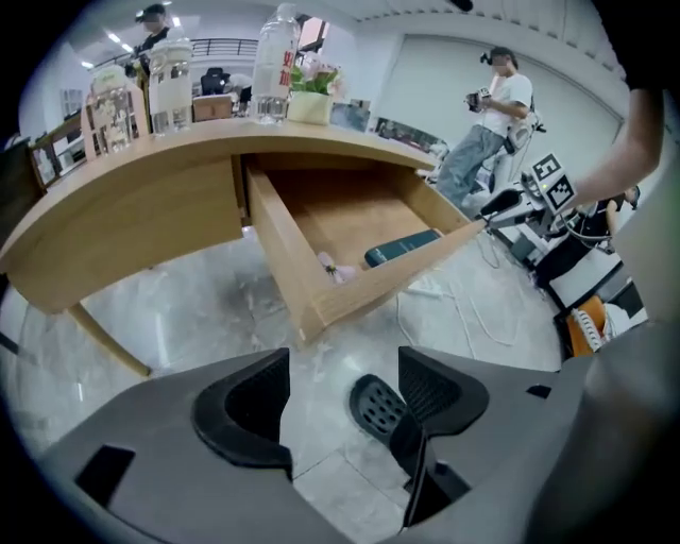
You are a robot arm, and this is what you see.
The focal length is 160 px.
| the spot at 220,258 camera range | 0.522 m |
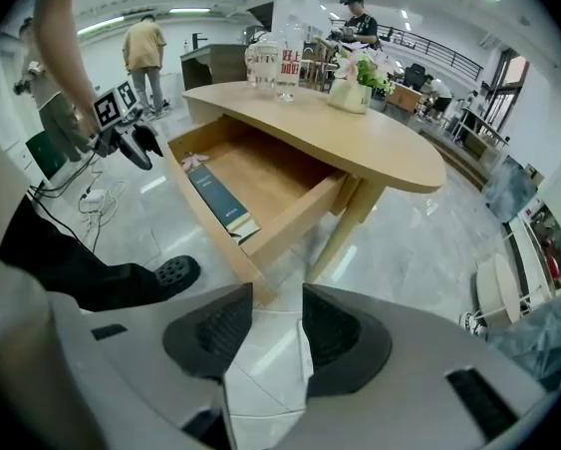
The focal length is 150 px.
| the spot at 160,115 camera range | 1.529 m |
